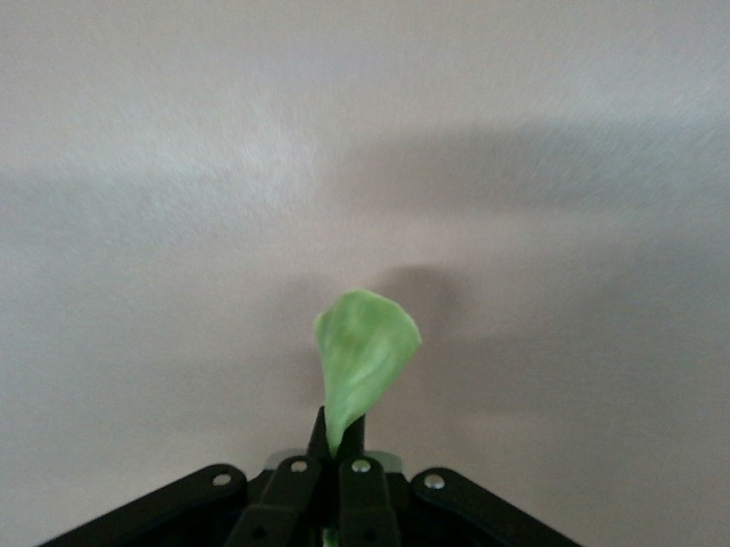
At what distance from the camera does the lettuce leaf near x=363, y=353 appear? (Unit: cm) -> The z-distance from the camera to the lettuce leaf near x=363, y=353 is 14.3 cm.
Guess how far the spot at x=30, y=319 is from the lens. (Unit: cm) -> Measured from the camera, the spot at x=30, y=319 is 19.2 cm away.
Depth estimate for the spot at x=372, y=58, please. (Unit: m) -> Looking through the camera, the spot at x=372, y=58 is about 0.162 m away.
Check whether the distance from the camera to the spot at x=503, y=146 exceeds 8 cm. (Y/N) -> Y
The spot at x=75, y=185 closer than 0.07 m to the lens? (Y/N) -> N
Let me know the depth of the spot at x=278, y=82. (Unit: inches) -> Looking through the camera, the spot at x=278, y=82 is about 6.5 in away.
